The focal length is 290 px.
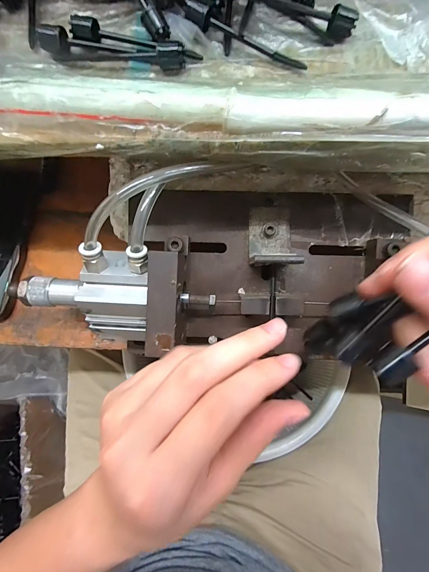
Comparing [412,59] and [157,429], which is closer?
[157,429]

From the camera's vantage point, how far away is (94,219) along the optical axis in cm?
18.0

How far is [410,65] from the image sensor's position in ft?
0.613

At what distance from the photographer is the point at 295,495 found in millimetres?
370

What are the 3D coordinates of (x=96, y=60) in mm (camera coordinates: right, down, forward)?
(-80, -153, 194)

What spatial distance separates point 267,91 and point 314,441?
17.04 inches

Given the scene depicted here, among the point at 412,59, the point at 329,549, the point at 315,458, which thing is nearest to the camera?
the point at 412,59

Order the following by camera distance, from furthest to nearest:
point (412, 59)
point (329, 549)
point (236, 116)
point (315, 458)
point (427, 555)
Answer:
point (427, 555) → point (315, 458) → point (329, 549) → point (412, 59) → point (236, 116)

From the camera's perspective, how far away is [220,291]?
0.256 m

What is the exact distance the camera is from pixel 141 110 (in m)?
0.167

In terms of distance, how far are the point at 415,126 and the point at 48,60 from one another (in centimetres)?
23.6

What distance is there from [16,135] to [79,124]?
4.2 cm

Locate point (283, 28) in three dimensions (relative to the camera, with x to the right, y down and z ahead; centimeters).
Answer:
(4.8, -17.9, 19.9)

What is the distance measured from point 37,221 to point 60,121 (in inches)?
6.72

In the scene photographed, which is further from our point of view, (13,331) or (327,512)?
(327,512)

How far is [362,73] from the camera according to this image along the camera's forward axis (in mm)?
187

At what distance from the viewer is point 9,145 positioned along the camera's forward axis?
7.17 inches

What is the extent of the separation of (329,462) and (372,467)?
67 millimetres

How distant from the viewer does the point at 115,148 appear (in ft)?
0.586

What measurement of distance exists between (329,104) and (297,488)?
429mm

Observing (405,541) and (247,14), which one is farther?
(405,541)

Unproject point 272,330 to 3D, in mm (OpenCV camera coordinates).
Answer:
(29, 22, 140)

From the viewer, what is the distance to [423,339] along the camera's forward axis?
123 mm
